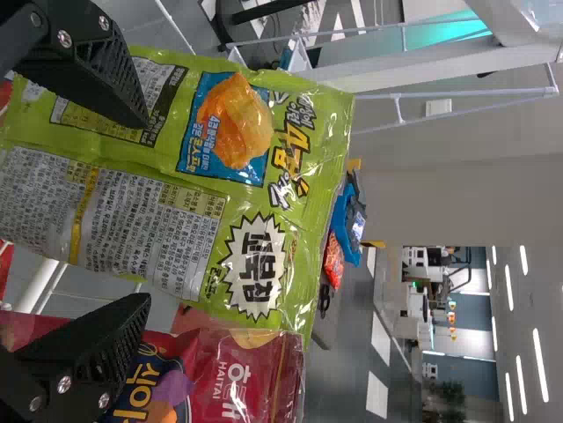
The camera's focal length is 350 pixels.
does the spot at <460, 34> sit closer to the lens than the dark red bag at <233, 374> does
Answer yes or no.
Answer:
No.
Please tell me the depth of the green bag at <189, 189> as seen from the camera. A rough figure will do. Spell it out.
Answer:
Seven inches.
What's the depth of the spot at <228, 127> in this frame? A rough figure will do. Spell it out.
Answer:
Eight inches.
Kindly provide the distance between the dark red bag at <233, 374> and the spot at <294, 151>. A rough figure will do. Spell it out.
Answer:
Five inches.
